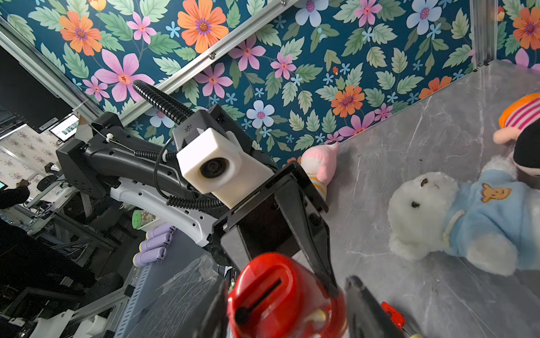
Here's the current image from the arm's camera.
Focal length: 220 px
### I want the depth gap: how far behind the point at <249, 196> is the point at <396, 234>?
14 centimeters

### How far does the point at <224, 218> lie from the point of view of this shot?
21 centimeters

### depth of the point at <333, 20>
53 centimeters

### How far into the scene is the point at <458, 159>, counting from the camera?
43 centimeters

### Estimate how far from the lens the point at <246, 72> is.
59 centimeters

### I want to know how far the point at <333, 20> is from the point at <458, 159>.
41 centimeters

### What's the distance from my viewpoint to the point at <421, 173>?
46 centimeters

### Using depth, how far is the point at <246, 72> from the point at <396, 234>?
49 centimeters

